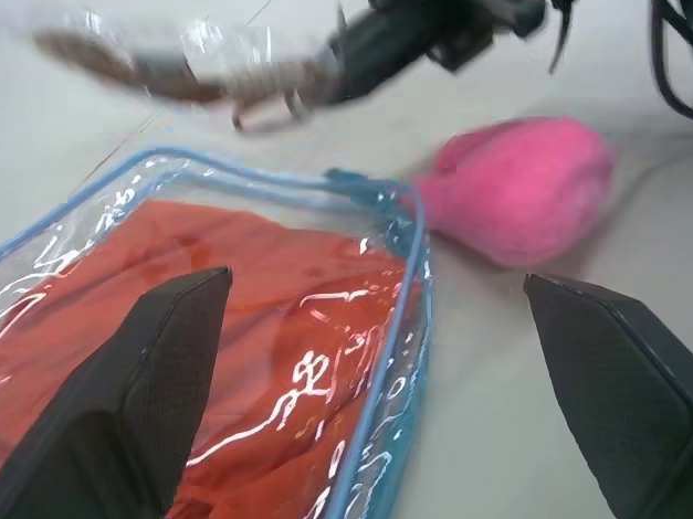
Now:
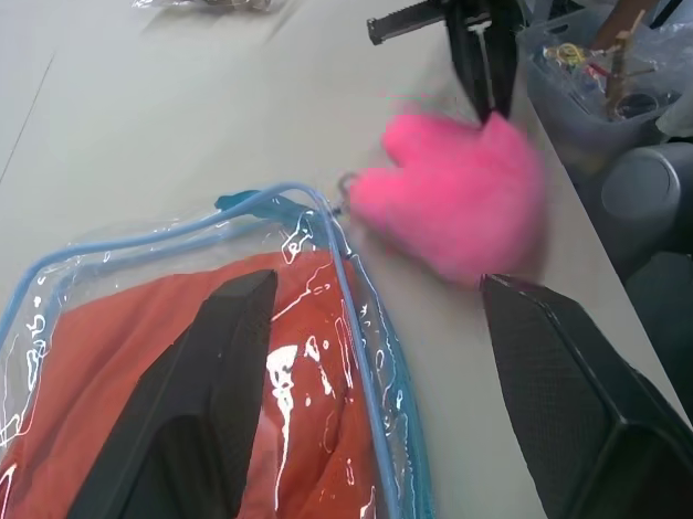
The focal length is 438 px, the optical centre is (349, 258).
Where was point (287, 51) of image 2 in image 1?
hidden
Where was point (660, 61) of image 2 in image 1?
out of view
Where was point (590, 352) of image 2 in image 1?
on the gripper
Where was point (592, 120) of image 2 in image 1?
out of view
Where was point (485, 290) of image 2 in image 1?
on the gripper
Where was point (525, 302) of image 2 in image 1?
on the gripper
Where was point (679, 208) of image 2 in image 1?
out of view
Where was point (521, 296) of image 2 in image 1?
on the gripper
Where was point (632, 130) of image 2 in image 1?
out of view
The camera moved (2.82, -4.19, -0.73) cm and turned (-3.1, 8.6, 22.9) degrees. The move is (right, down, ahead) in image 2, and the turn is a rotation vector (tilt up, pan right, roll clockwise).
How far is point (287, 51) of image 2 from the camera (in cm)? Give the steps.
Same point in image 1: hidden, so can't triangulate
Depth: about 41.2 cm
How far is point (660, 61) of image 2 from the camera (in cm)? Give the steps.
Same point in image 1: out of view, so can't triangulate
Depth: about 83.3 cm
